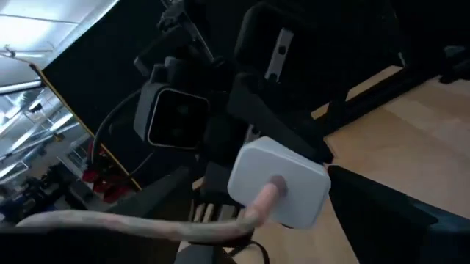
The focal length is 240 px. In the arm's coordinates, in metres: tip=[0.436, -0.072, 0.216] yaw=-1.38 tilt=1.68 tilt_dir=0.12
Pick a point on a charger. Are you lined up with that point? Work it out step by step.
Charger: at (279, 184)
Spot straight below the gripper: (258, 175)
Gap right in the image ≈ 0.006 m
Gap up in the image ≈ -0.009 m
Image right, in the arm's axes = (cos(yaw), sin(yaw)) = (cos(-1.38), sin(-1.38)) = (0.190, -0.982)
Image up, in the arm's axes = (-sin(yaw), cos(yaw)) = (0.982, 0.190)
Move = gap right × image right + gap up × image up = 0.006 × (0.190, -0.982) + (-0.009) × (0.982, 0.190) = (-0.008, -0.008) m
New position = tip + move = (0.436, -0.072) + (-0.008, -0.008) = (0.428, -0.080) m
Distance to move = √((-0.008)² + (-0.008)²) = 0.011 m
Lined up (within 0.02 m)? 0.011 < 0.02, so yes
